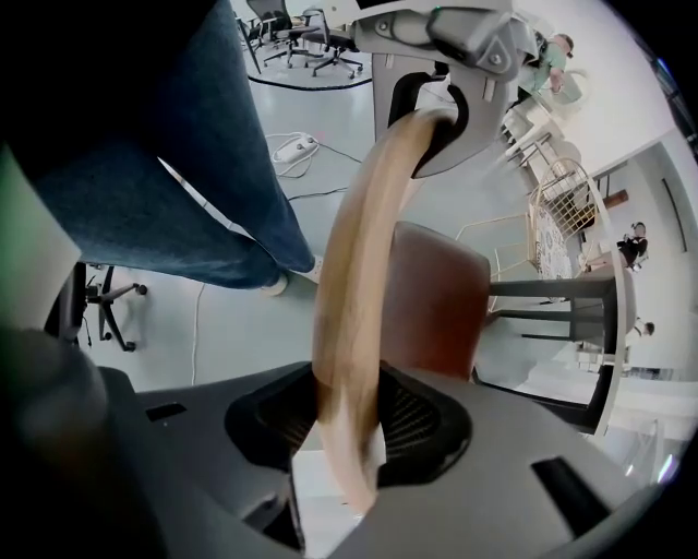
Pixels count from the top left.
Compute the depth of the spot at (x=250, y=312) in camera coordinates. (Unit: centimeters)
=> In this image, the depth of the spot at (x=250, y=312) is roughly 64.7 centimeters.
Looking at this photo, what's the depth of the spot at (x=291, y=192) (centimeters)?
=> The z-distance from the camera to the spot at (x=291, y=192) is 75.9 centimeters.
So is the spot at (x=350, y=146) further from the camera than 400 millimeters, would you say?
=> yep
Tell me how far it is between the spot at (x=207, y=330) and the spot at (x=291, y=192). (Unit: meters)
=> The direct distance between the spot at (x=207, y=330) and the spot at (x=291, y=192) works out to 0.783 meters.
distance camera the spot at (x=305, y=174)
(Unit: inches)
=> The distance from the camera to the spot at (x=305, y=174) is 30.7 inches.
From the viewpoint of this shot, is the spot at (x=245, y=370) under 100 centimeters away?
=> yep
